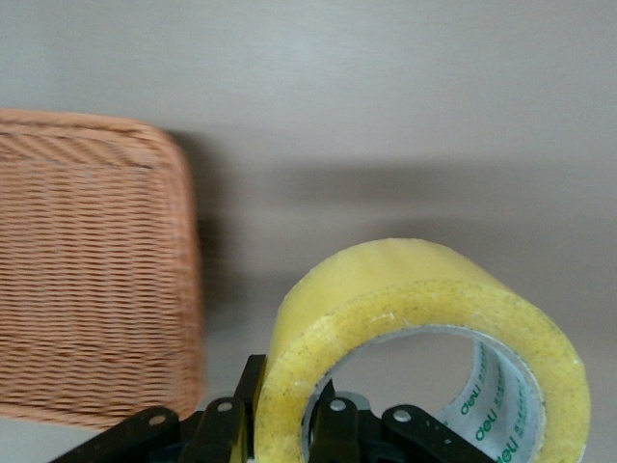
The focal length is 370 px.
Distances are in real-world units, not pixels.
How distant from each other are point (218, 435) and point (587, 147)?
0.28 metres

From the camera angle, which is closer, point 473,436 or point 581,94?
point 473,436

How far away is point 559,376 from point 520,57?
0.21 m

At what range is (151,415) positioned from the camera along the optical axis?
10.9cm

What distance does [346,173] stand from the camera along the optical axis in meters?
0.27

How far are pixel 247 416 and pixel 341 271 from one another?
58 millimetres

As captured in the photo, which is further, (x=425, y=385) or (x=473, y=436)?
(x=425, y=385)

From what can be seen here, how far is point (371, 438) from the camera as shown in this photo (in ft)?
0.35

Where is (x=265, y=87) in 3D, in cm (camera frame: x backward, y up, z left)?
(-25.7, 10.2, 3.2)

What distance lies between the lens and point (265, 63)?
0.828 ft

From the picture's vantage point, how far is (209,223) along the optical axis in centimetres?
28.8

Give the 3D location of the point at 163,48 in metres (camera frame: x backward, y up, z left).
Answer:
(-0.255, 0.129, 0.102)

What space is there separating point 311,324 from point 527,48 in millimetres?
236

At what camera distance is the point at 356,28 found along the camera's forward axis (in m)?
0.24

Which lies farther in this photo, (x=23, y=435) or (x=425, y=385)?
(x=23, y=435)

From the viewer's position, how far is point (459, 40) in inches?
9.38

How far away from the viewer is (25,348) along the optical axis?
343 millimetres
